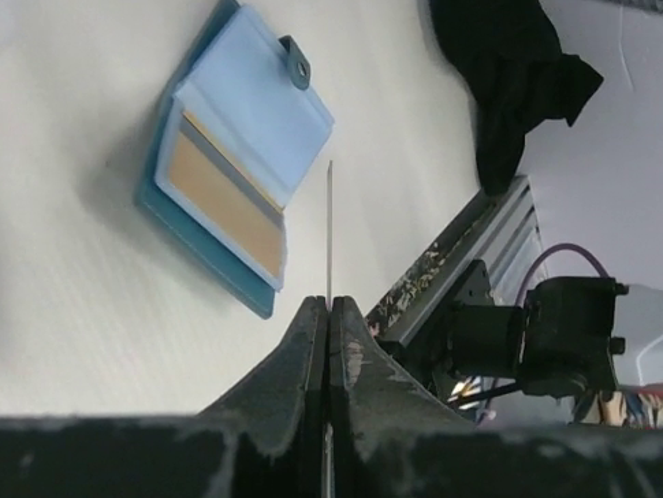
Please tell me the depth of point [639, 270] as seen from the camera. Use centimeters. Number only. 75.6
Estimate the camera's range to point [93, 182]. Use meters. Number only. 0.265
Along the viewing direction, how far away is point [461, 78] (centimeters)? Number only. 61.3
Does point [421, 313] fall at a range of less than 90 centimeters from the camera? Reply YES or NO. YES
